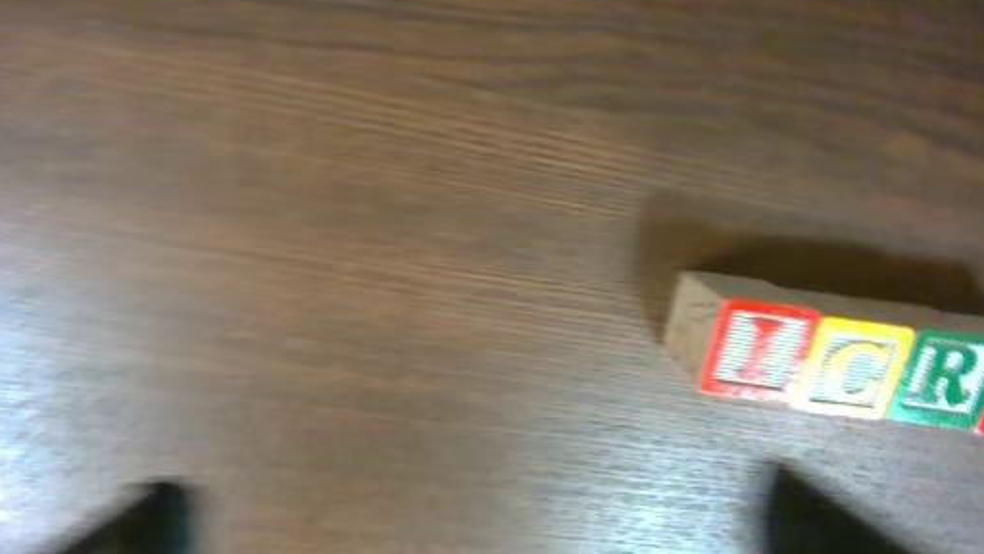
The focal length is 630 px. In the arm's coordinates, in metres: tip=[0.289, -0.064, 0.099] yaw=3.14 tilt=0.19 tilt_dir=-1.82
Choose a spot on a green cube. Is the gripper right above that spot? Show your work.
Green cube: at (958, 360)
Going straight down, the gripper lands at: (436, 301)
Gap right in the picture ≈ 0.156 m
Gap up in the picture ≈ -0.012 m
Picture right, in the arm's axes = (cos(yaw), sin(yaw)) = (cos(3.14), sin(3.14)) = (-1.000, 0.002)
Picture up, in the arm's axes = (-sin(yaw), cos(yaw)) = (-0.002, -1.000)
Move = gap right × picture right + gap up × picture up = 0.156 × (-1.000, 0.002) + (-0.012) × (-0.002, -1.000) = (-0.156, 0.012) m
Goal = tip + move = (0.289, -0.064) + (-0.156, 0.012) = (0.133, -0.052) m
Distance to move = √((-0.156)² + 0.012²) = 0.156 m
Lined up (within 0.02 m)? 0.156 ≥ 0.02, so no
